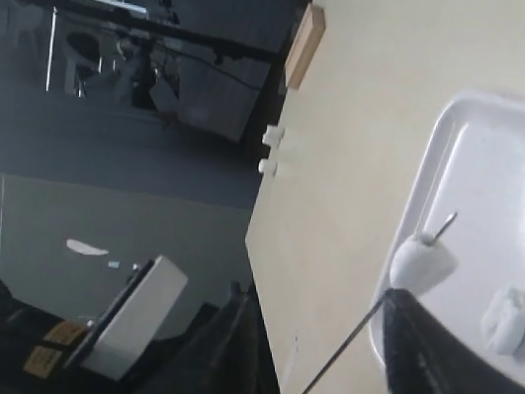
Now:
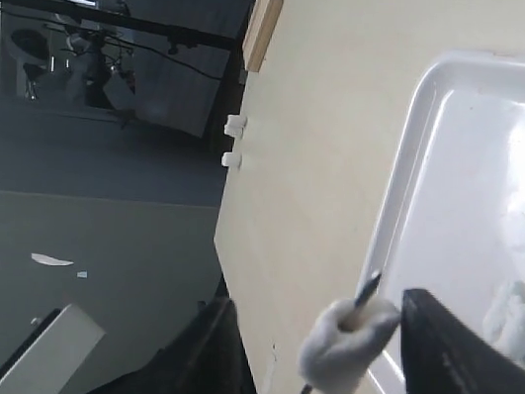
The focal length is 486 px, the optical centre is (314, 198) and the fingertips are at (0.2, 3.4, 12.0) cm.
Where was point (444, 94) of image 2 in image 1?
[461, 126]
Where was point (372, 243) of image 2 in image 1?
[390, 253]
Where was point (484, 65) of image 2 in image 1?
[496, 105]
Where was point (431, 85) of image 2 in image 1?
[450, 118]
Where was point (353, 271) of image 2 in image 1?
[373, 275]
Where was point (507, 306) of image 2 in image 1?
[502, 308]
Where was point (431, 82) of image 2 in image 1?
[450, 116]
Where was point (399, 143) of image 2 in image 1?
[419, 167]
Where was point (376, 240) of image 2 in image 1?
[394, 251]
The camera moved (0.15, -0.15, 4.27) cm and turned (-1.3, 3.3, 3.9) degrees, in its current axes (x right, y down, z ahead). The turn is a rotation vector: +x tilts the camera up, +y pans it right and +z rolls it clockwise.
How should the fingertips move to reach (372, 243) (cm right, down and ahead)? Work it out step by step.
Match in image 1: (390, 253)
Lens distortion: small
Corrected for the turn = (390, 253) rotated by (1.3, -3.3, -3.9) degrees = (365, 237)
Parallax in x = 365 - 372 = -7 px, too small to triangulate
Depth ~ 31.0 cm
Right of the camera = (x - centre x) * depth / focal length = (372 - 314) * 31.0 / 486 = 3.7 cm
Down from the camera = (y - centre y) * depth / focal length = (243 - 198) * 31.0 / 486 = 2.9 cm
Offset = (right, down, depth) - fingertips = (3.7, 2.9, 31.0) - (0.2, 3.4, 12.0) = (3.5, -0.5, 19.0) cm
Between the fingers? no
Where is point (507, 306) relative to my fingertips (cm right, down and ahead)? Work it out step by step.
Match in image 1: (502, 308)
Lens distortion: small
Corrected for the turn = (502, 308) rotated by (1.3, -3.3, -3.9) degrees = (476, 283)
Parallax in x = 476 - 507 = -31 px
Pixels from centre = 476 - 314 = 162 px
Depth = (focal length * move right - pixels from centre * move ahead) / parallax = (486 * 0.15 - 162 * 4.27) / (-31) = (72.9 - 691.74) / (-31) = -618.84 / (-31) = 20.0 cm
Right of the camera = (x - centre x) * depth / focal length = (507 - 314) * 20.0 / 486 = 7.9 cm
Down from the camera = (y - centre y) * depth / focal length = (306 - 198) * 20.0 / 486 = 4.4 cm
Offset = (right, down, depth) - fingertips = (7.9, 4.4, 20.0) - (0.2, 3.4, 12.0) = (7.7, 1.0, 8.0) cm
Between the fingers? no
